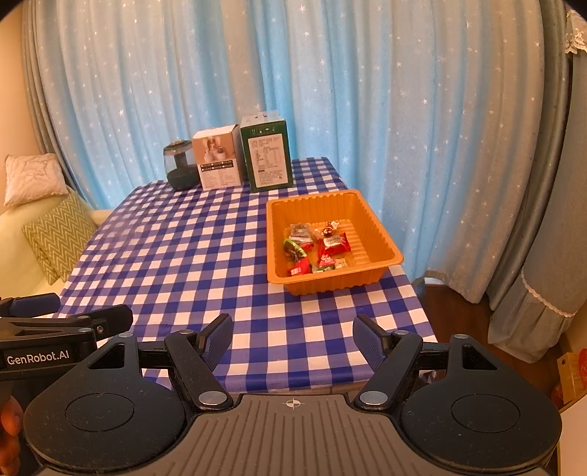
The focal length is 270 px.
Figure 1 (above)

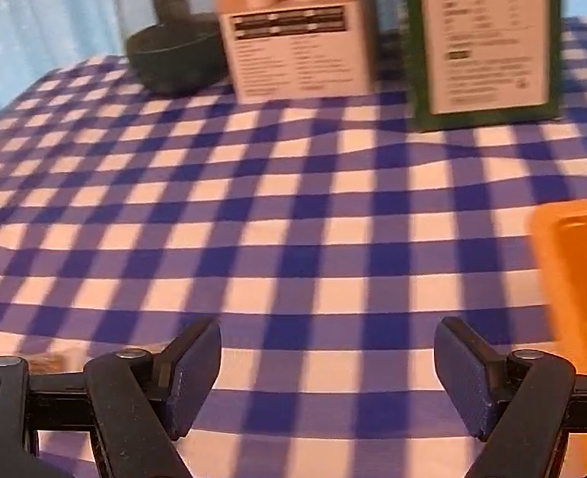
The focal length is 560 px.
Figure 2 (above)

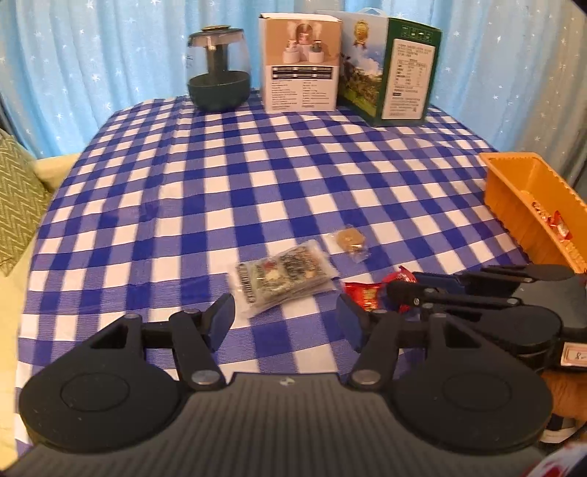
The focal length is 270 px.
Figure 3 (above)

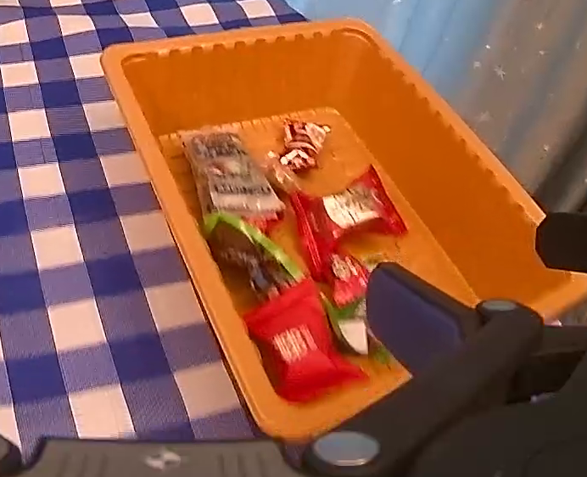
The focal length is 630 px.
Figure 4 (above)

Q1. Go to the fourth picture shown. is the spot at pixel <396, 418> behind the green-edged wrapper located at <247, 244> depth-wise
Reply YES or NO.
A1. NO

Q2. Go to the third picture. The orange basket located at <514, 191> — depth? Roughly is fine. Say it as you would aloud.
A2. twenty-four centimetres

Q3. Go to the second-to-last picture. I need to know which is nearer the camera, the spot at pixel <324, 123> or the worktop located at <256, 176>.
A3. the worktop located at <256, 176>

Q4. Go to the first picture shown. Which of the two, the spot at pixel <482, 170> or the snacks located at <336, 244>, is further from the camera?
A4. the spot at pixel <482, 170>

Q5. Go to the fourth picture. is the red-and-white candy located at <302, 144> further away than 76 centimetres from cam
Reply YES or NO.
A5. NO

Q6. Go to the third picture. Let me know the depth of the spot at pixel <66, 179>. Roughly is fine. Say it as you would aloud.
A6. thirty-three centimetres

